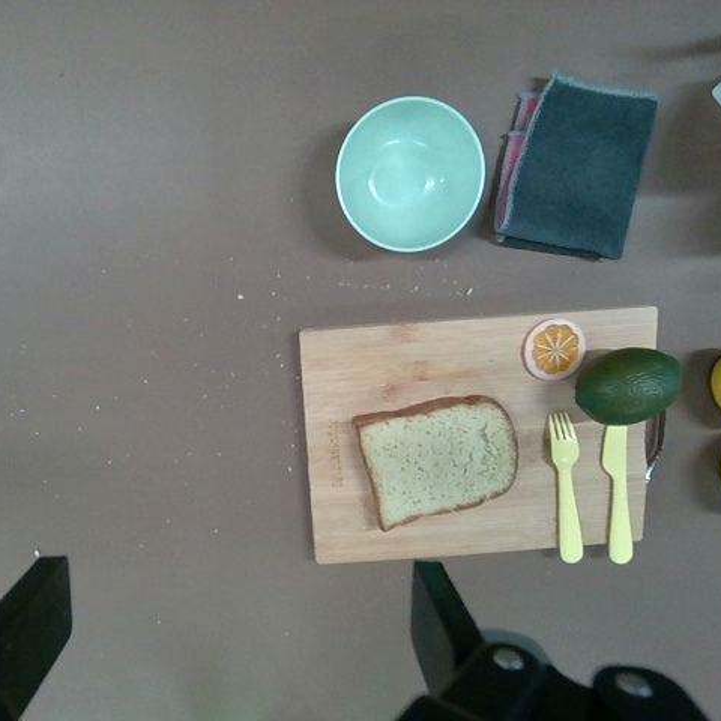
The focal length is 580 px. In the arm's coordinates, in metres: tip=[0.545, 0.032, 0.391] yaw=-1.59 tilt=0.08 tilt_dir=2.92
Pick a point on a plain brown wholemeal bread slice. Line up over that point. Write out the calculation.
Plain brown wholemeal bread slice: pixel (442, 454)
Spot straight below the gripper: (275, 345)
Error right in the picture ~ 0.156 m
Error up in the picture ~ -0.100 m
Picture right, in the arm's axes = (cos(yaw), sin(yaw)) = (cos(-1.59), sin(-1.59)) = (-0.019, -1.000)
Picture up, in the arm's axes = (-sin(yaw), cos(yaw)) = (1.000, -0.019)
Move = error right * picture right + error up * picture up = 0.156 * (-0.019, -1.000) + (-0.100) * (1.000, -0.019) = (-0.103, -0.154) m
New position = tip + move = (0.545, 0.032) + (-0.103, -0.154) = (0.442, -0.122) m
Distance to move = sqrt((-0.103)**2 + (-0.154)**2) = 0.185 m
Lined up before the move (within 0.02 m)? 0.185 >= 0.02, so no
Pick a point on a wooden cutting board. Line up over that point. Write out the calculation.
Wooden cutting board: pixel (365, 368)
Spot straight below the gripper: (275, 345)
Error right in the picture ~ 0.084 m
Error up in the picture ~ -0.020 m
Picture right, in the arm's axes = (cos(yaw), sin(yaw)) = (cos(-1.59), sin(-1.59)) = (-0.019, -1.000)
Picture up, in the arm's axes = (-sin(yaw), cos(yaw)) = (1.000, -0.019)
Move = error right * picture right + error up * picture up = 0.084 * (-0.019, -1.000) + (-0.020) * (1.000, -0.019) = (-0.022, -0.084) m
New position = tip + move = (0.545, 0.032) + (-0.022, -0.084) = (0.523, -0.052) m
Distance to move = sqrt((-0.022)**2 + (-0.084)**2) = 0.087 m
Lined up before the move (within 0.02 m)? 0.087 >= 0.02, so no
